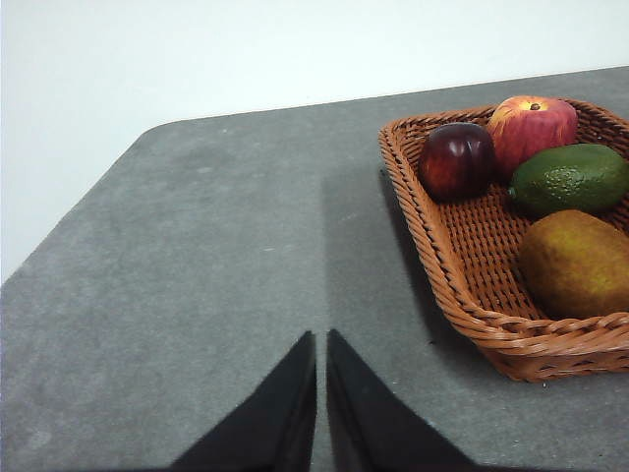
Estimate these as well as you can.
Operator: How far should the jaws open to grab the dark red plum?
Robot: Edge to edge, the dark red plum spans 6.0 cm.
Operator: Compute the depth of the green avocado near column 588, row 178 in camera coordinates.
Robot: The green avocado near column 588, row 178 has a depth from the camera of 31.1 cm.
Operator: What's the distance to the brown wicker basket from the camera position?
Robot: The depth of the brown wicker basket is 32.8 cm.
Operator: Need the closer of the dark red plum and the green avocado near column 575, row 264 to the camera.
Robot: From the camera's viewpoint, the closer of the dark red plum and the green avocado near column 575, row 264 is the green avocado.
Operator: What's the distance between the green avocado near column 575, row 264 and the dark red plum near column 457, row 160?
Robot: Going straight from the green avocado near column 575, row 264 to the dark red plum near column 457, row 160 covers 13.8 cm.
